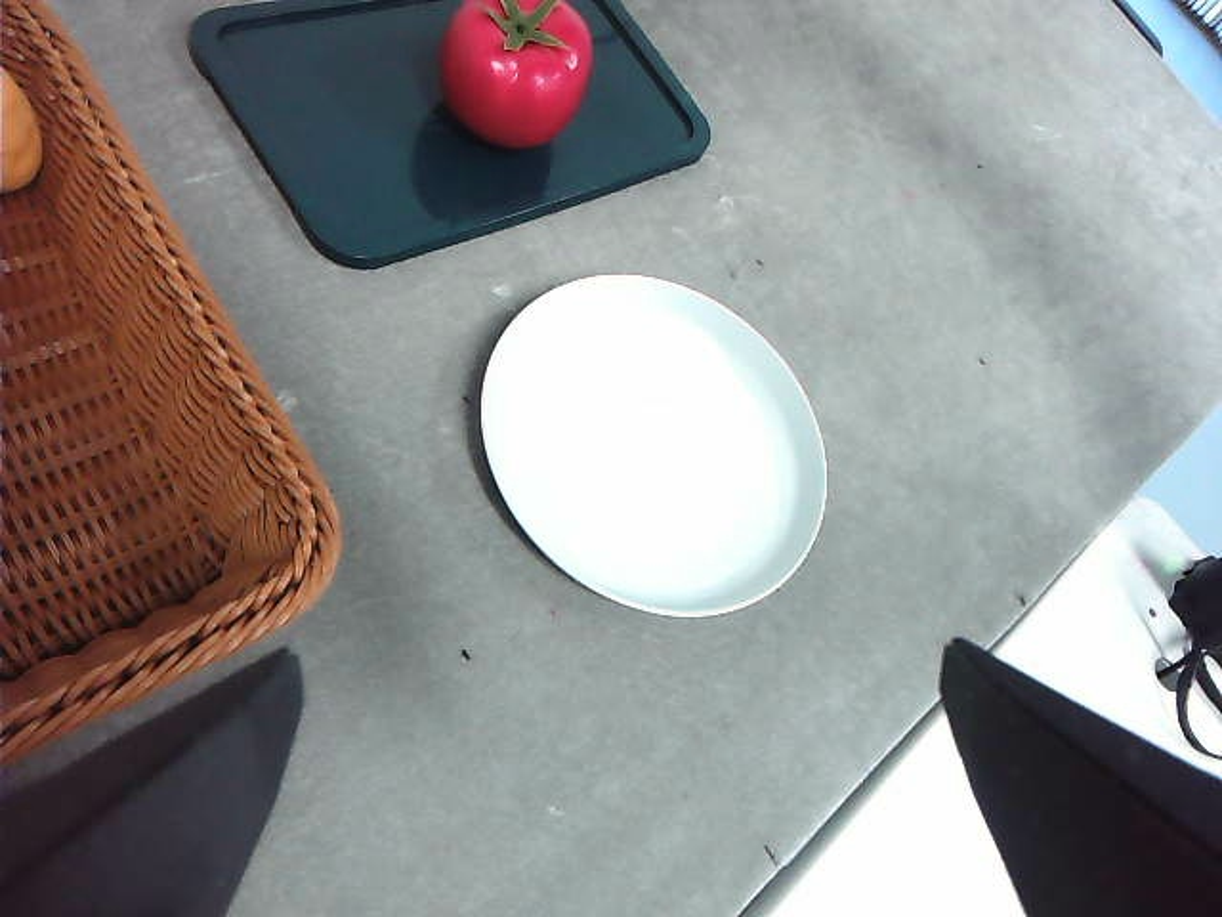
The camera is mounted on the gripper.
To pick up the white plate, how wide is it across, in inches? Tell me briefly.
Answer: Around 7.4 inches across.
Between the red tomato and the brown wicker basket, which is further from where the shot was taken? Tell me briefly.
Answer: The red tomato, it's more distant.
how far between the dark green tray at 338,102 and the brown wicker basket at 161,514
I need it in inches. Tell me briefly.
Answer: Roughly 9.7 inches in a straight line.
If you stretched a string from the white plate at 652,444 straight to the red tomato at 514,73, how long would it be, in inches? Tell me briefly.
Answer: approx 7.9 inches
